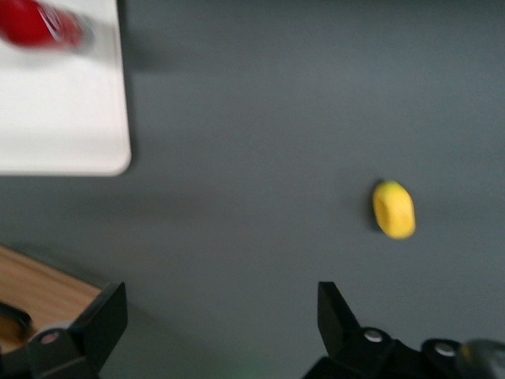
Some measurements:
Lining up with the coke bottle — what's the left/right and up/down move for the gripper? Left: 18.4 cm and up: 17.6 cm
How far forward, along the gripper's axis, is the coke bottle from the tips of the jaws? About 16.3 cm
